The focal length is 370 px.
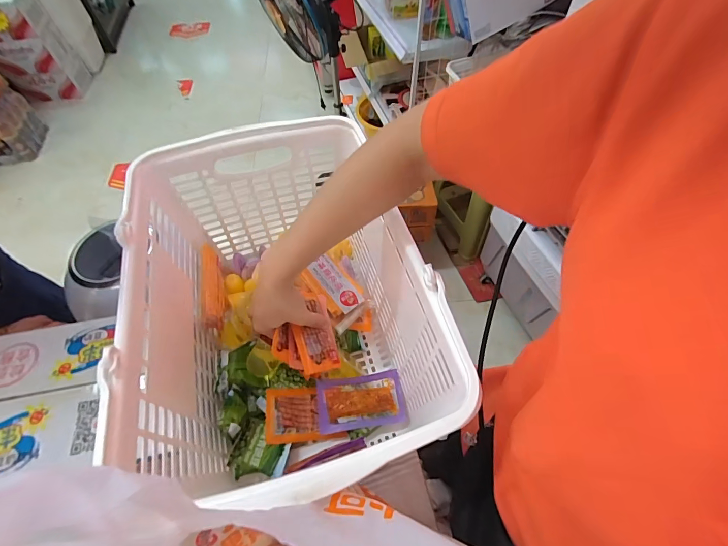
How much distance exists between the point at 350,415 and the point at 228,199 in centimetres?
35.9

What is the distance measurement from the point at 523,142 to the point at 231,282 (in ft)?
1.605

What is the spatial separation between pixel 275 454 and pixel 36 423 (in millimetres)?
267

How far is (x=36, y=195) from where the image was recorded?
1748 millimetres

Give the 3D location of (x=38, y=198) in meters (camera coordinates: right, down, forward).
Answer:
(-1.530, -0.351, 1.740)

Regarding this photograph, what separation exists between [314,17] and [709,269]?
1.274 metres

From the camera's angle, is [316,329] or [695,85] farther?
[316,329]

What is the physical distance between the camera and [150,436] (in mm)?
337

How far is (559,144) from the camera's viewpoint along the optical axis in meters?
0.219

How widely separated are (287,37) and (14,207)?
146.1cm

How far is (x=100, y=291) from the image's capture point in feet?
2.273

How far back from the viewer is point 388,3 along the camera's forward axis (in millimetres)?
1294

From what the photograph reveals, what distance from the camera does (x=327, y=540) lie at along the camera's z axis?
0.220 m

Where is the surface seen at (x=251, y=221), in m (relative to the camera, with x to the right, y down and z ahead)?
(-0.182, -0.084, 0.599)

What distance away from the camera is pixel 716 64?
14.9 cm

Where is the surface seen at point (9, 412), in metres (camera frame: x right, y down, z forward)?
(-0.402, 0.159, 0.422)

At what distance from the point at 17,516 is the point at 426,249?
1.396m

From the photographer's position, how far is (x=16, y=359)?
0.458m

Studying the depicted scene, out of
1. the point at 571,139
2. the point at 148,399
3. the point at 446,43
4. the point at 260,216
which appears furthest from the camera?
the point at 446,43

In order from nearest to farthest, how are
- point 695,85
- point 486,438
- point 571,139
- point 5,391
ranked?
point 695,85 < point 571,139 < point 486,438 < point 5,391

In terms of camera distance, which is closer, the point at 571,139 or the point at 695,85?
the point at 695,85

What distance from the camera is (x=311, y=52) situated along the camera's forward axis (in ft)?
4.014

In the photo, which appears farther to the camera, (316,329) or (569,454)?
(316,329)
